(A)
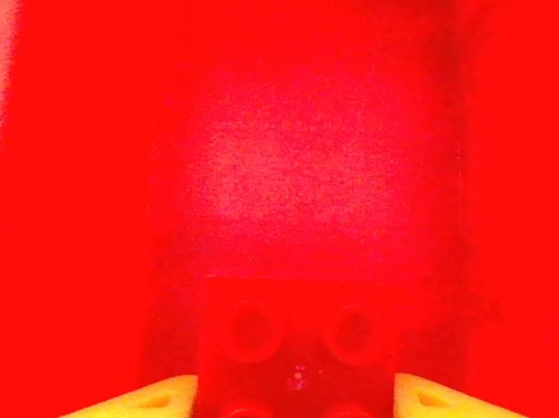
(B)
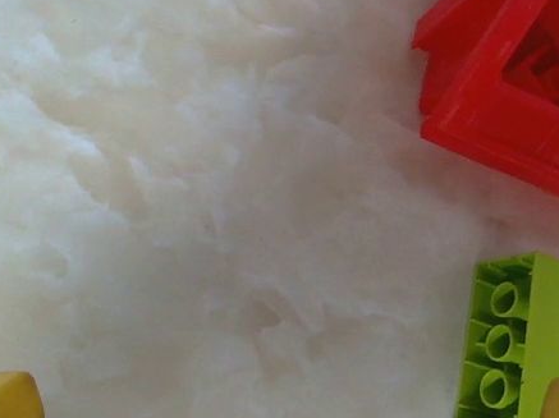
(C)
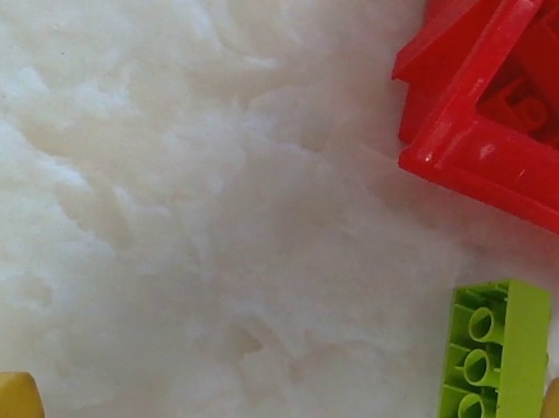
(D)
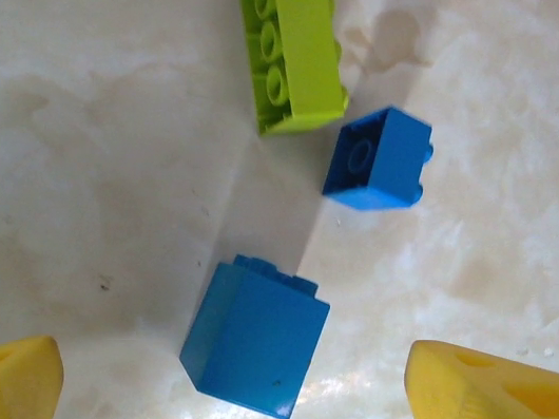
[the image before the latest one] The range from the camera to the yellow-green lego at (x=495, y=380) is 7 inches.
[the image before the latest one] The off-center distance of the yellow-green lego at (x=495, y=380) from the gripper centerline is 3 inches right.
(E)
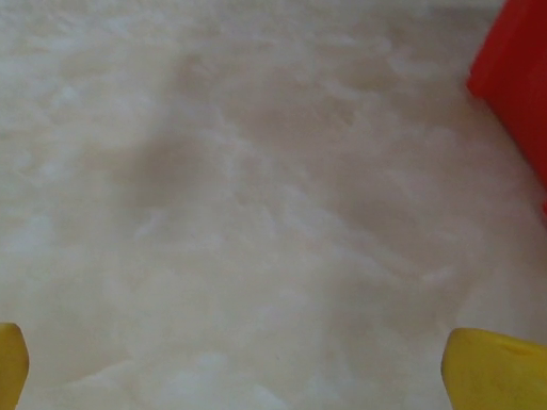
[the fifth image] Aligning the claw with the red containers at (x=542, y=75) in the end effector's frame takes 6 inches right and 1 inch up.
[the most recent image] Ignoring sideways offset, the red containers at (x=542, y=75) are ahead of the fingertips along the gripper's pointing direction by 5 inches.
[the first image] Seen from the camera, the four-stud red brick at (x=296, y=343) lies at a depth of 3 inches.
